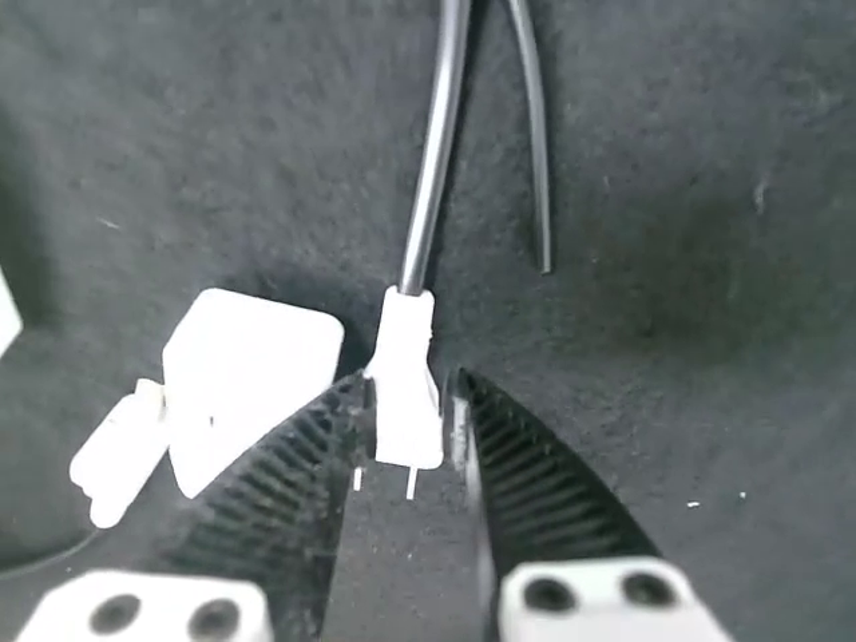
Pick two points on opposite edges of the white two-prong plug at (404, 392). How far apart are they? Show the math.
Actual size ~ 1.3 cm
Edge pixels: (376, 394), (436, 391)
Size in pixels = sqrt((436 - 376)**2 + (394 - 391)**2) = 60 px
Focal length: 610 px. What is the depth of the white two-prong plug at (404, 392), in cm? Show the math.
Distance from the camera = focal length * actual size / size in pixels = 610 * 1.3 / 60 = 13.2 cm
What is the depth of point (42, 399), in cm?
14.3
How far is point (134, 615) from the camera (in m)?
0.073
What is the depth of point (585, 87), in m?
0.098
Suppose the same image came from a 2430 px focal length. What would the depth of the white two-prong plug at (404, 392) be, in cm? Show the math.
Distance from the camera = focal length * actual size / size in pixels = 2430 * 1.3 / 60 = 52.6 cm
